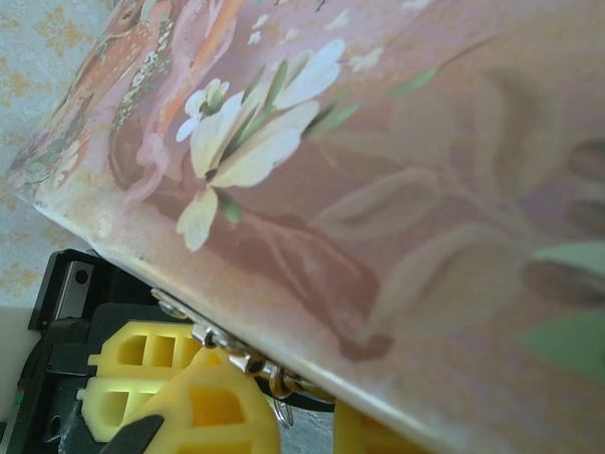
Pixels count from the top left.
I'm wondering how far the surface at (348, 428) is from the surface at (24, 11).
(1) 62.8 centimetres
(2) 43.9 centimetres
1

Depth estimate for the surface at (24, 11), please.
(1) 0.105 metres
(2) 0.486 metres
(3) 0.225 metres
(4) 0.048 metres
2

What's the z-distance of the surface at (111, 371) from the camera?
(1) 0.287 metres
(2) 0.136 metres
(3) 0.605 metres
2

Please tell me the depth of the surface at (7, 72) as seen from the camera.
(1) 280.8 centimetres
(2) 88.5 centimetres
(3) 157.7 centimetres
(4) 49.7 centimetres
4

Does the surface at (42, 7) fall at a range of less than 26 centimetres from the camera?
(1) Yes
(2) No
2

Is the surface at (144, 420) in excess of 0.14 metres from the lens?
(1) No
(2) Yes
1

